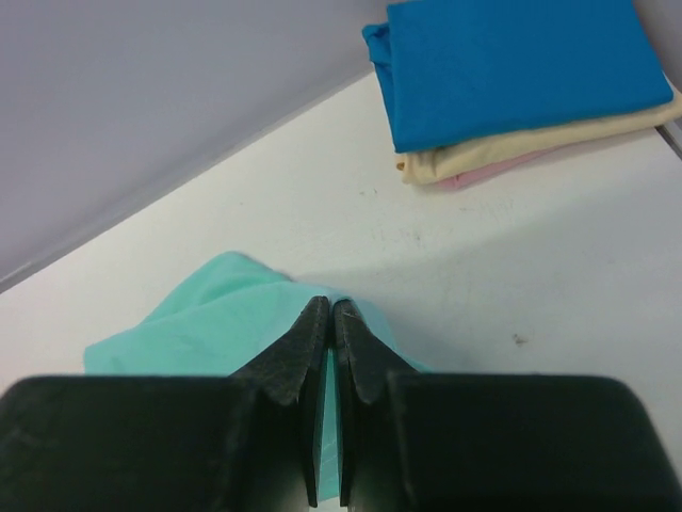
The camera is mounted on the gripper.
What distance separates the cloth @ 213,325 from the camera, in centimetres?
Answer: 49.5 cm
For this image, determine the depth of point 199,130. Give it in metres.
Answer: 0.609 m
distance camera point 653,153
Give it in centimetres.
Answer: 36.6 cm
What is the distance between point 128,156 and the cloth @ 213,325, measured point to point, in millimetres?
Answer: 310 mm
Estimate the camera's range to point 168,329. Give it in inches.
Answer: 20.7 in
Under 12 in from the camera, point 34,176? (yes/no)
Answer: no
